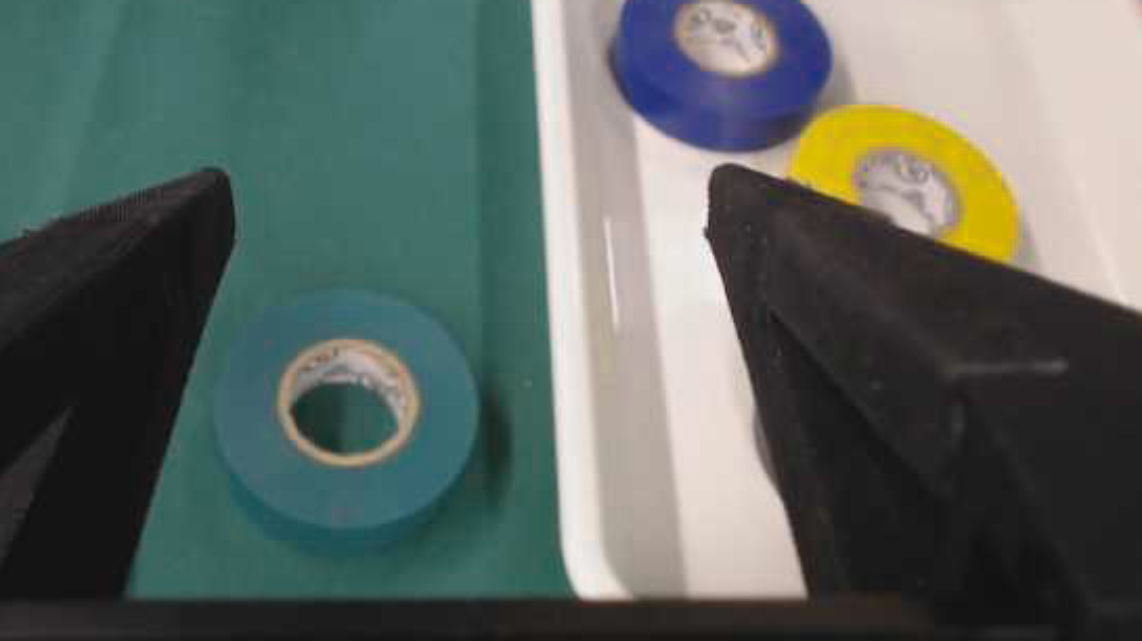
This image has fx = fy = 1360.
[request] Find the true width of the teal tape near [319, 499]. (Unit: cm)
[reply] 6.9 cm
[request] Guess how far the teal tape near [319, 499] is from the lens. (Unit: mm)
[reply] 343 mm
